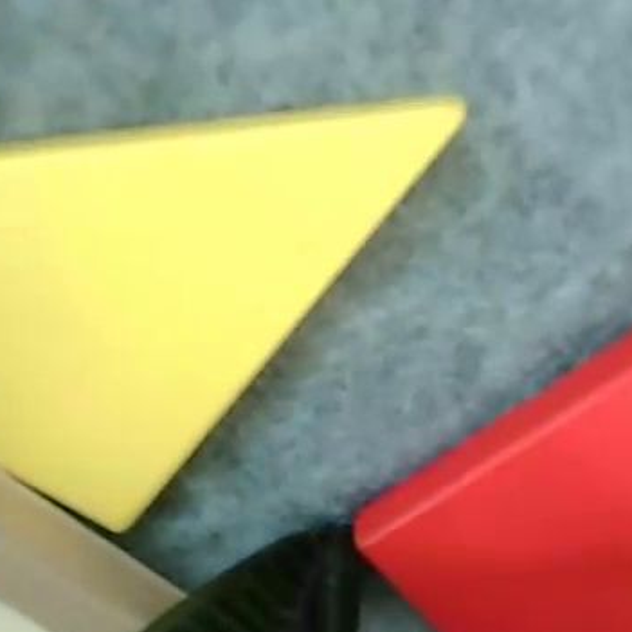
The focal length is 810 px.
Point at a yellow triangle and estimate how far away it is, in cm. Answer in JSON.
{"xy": [69, 303], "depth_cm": 9.1}
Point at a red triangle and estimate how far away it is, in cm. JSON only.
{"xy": [557, 546], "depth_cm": 10.3}
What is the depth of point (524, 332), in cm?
10.1
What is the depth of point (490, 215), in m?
0.094
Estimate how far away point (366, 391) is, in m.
0.104
